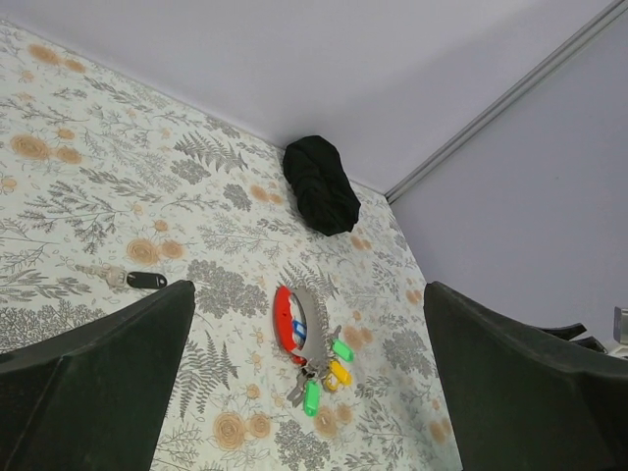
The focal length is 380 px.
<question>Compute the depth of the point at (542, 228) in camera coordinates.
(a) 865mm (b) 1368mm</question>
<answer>a</answer>
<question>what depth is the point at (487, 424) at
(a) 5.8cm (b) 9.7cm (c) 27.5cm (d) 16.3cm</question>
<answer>b</answer>
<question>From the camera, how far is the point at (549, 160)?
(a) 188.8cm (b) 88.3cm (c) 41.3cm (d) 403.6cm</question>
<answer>b</answer>
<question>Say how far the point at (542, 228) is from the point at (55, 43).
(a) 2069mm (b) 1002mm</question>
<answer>b</answer>
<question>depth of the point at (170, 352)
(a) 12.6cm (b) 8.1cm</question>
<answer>a</answer>
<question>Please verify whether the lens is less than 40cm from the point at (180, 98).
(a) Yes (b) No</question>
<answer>b</answer>
